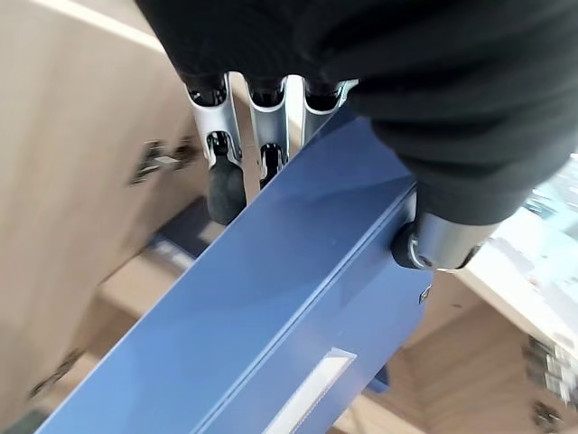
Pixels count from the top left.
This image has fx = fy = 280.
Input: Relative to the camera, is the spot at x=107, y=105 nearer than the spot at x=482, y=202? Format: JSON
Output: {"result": false}
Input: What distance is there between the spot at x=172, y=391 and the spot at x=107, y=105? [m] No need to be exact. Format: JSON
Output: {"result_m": 0.23}
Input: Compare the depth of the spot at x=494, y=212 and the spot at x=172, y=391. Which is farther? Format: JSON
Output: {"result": "spot at x=172, y=391"}
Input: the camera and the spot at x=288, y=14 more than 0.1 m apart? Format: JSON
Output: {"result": false}
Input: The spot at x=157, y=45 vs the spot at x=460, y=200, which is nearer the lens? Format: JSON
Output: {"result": "spot at x=460, y=200"}
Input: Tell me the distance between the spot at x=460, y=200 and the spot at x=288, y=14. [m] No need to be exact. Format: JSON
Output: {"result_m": 0.06}
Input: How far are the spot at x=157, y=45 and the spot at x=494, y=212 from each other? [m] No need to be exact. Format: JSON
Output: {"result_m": 0.27}
